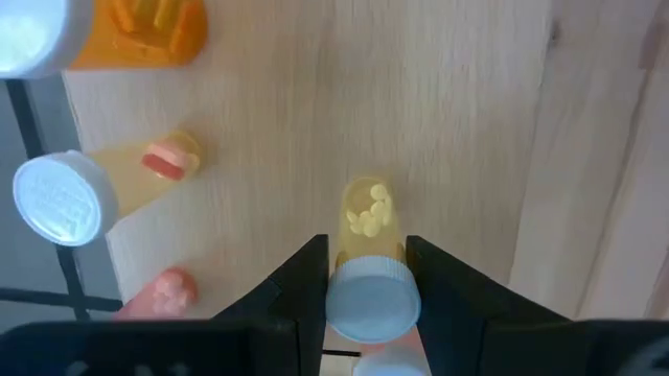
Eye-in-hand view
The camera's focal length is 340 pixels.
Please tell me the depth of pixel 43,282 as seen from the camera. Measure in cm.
From the lens, pixel 43,282 is about 143.9 centimetres away.
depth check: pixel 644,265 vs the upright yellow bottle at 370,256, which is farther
Between pixel 644,265 and the upright yellow bottle at 370,256, the object deeper in the scene is pixel 644,265.
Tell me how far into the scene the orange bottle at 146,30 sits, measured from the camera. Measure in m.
The estimated depth of the orange bottle at 146,30 from the camera is 0.110 metres.
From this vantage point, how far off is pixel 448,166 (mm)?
In camera coordinates, pixel 448,166 has a depth of 138 millimetres.
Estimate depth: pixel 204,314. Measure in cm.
Pixel 204,314 lies at roughly 17.7 centimetres from the camera.
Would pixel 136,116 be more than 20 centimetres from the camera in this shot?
No.
